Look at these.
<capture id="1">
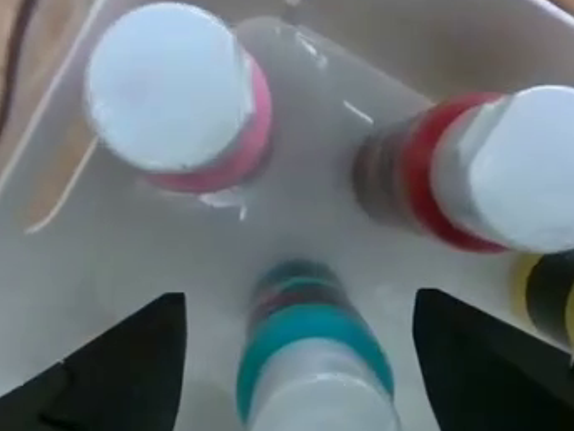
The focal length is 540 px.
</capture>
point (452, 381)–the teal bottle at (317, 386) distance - 2.2 cm
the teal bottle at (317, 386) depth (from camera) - 9.1 cm
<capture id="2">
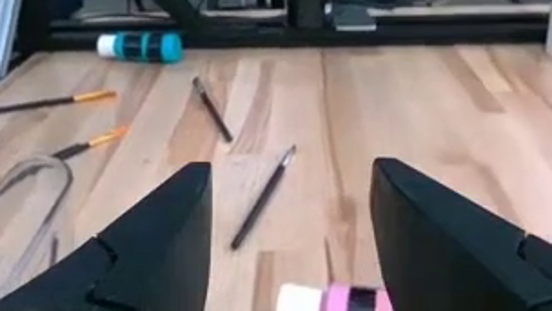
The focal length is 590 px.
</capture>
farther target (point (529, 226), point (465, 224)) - point (529, 226)
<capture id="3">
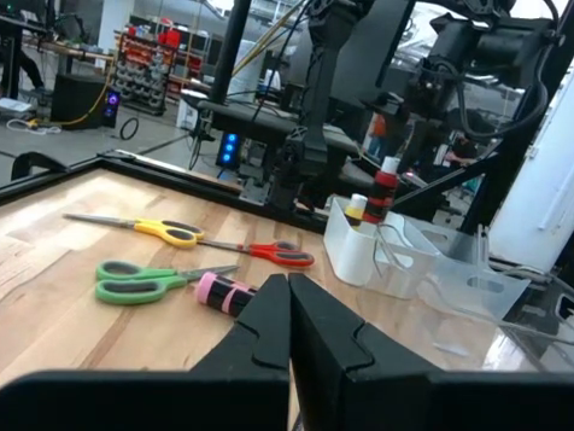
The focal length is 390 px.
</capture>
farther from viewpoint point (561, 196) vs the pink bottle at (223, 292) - point (561, 196)
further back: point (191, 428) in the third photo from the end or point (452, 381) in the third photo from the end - point (191, 428) in the third photo from the end
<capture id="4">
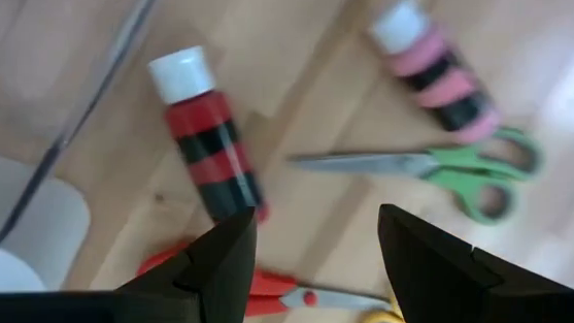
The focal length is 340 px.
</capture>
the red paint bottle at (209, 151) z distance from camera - 17.0 cm
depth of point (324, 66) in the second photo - 68.4 cm
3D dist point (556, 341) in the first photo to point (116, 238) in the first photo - 14.5 cm
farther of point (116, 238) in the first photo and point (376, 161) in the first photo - point (116, 238) in the first photo
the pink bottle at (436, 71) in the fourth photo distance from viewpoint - 18.6 cm
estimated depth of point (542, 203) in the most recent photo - 27.4 cm
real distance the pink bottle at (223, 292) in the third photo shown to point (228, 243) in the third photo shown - 19.1 cm
